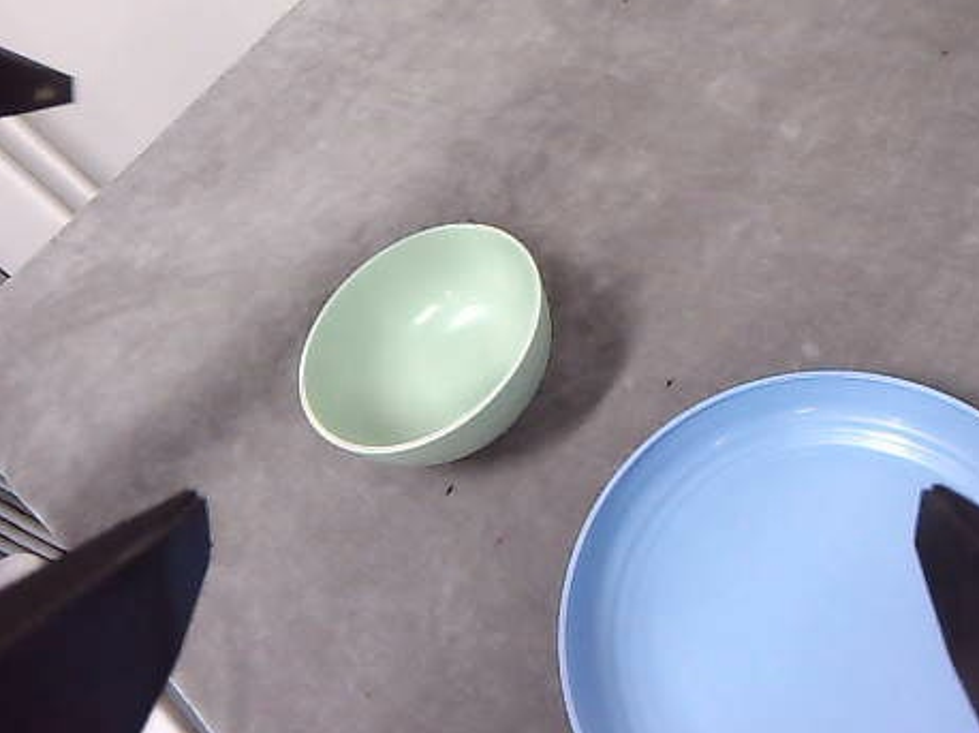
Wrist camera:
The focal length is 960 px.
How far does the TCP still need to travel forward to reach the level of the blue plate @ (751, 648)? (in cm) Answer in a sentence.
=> Measured along the approach axis, the fingertips are short of the blue plate by 19.4 centimetres.
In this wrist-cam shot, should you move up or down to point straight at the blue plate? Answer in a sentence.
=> Judging by the wrist camera, the tool tip reaches alignment with the blue plate by moving down.
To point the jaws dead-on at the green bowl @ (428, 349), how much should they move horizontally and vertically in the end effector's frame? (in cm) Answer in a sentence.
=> It's 7.5 centimetres left and 15.5 centimetres down in the gripper's frame.
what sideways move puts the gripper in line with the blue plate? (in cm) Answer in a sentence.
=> Relative to the jaws, the side-to-side position of the blue plate is 7.3 centimetres right.
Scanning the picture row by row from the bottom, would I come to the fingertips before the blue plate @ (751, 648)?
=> No.
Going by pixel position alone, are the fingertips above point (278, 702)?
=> Yes.
